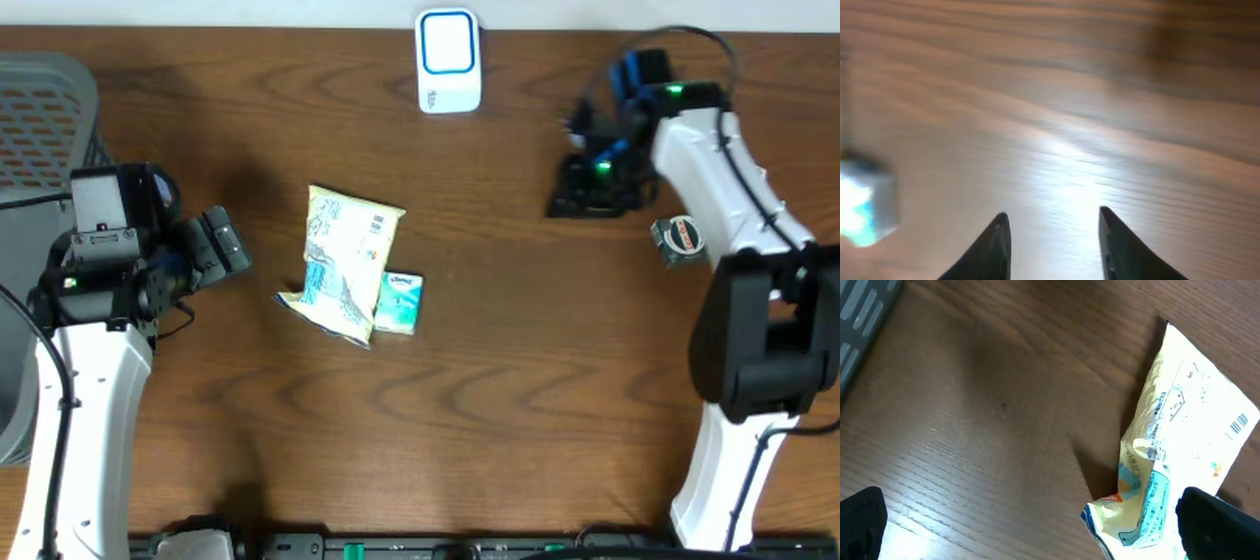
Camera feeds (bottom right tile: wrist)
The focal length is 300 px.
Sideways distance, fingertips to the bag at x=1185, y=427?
0.126 metres right, more or less.
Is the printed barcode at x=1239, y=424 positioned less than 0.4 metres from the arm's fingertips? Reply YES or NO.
YES
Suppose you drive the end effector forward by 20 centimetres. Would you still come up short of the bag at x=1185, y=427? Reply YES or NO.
NO
